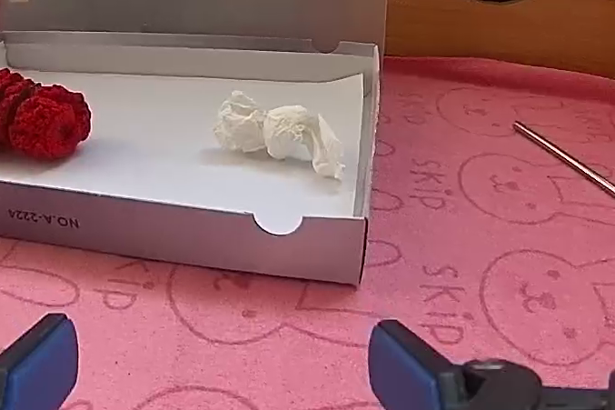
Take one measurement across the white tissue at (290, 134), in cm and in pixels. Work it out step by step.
Physical size: about 7.2 cm
Edges: (218, 114), (341, 149)
Size in pixels = sqrt((341 - 218)^2 + (149 - 114)^2) = 128 px
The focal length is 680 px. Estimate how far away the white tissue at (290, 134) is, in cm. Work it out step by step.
Distance from the camera = focal length * physical size / size in pixels = 680 * 7.2 / 128 = 38.2 cm
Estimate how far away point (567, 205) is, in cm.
34.6
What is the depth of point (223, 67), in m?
0.495
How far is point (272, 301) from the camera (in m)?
0.286
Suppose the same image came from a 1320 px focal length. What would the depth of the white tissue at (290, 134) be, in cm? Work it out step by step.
Distance from the camera = focal length * physical size / size in pixels = 1320 * 7.2 / 128 = 74.2 cm
